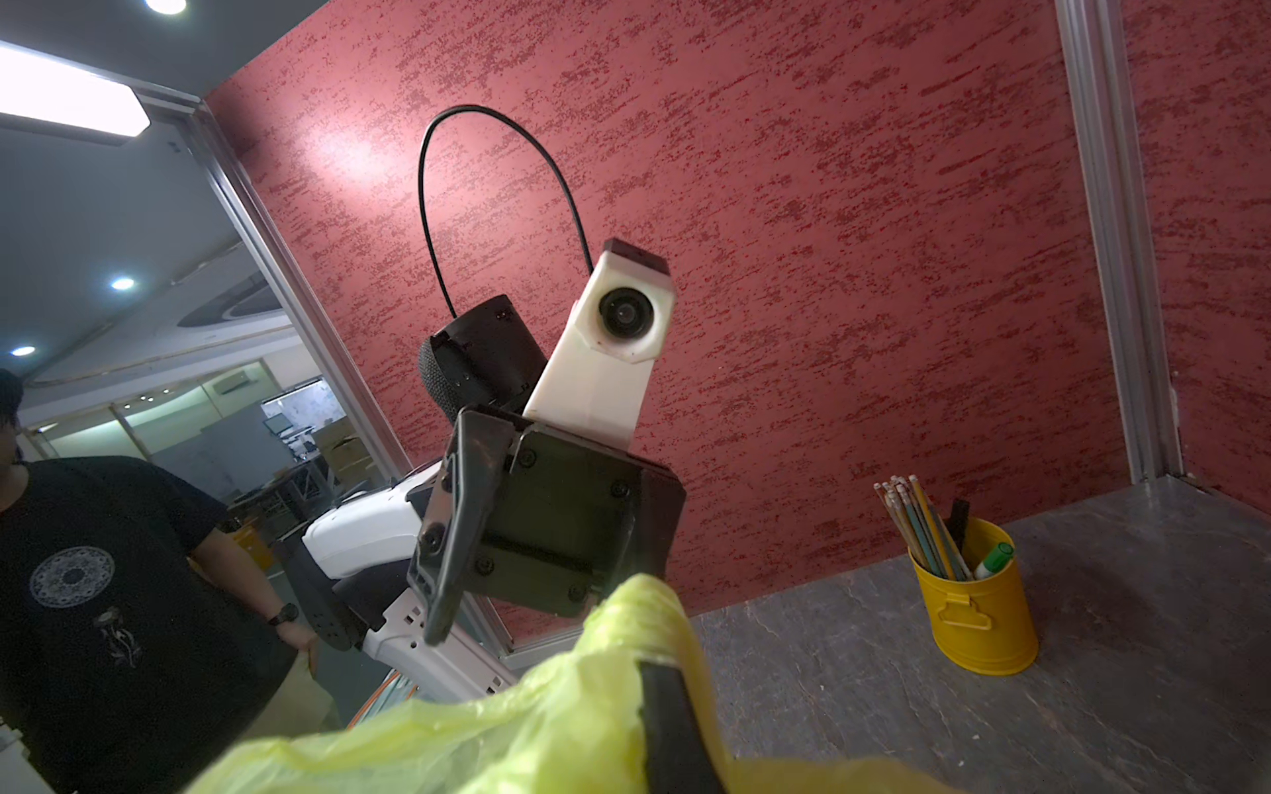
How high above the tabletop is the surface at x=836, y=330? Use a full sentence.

Measured up from the tabletop, the surface at x=836, y=330 is at 31.0 cm.

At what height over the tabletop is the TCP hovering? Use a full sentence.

To bring its tips level with the tabletop, the hand must descend 43.2 cm.

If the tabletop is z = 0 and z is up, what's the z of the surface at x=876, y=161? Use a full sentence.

Relative to the tabletop, the height of the surface at x=876, y=161 is 47.8 cm.

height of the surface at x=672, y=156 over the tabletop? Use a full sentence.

Measured up from the tabletop, the surface at x=672, y=156 is at 58.7 cm.

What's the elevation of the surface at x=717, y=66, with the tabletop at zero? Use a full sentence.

Relative to the tabletop, the height of the surface at x=717, y=66 is 64.7 cm.

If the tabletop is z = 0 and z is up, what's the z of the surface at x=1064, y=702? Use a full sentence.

Measured up from the tabletop, the surface at x=1064, y=702 is at 0.0 cm.

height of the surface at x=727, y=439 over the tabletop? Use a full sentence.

The surface at x=727, y=439 is 22.4 cm above the tabletop.

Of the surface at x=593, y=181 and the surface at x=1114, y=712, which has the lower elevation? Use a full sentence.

The one that's lower is the surface at x=1114, y=712.

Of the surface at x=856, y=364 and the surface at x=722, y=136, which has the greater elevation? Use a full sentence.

Of the surface at x=856, y=364 and the surface at x=722, y=136, the surface at x=722, y=136 is higher.

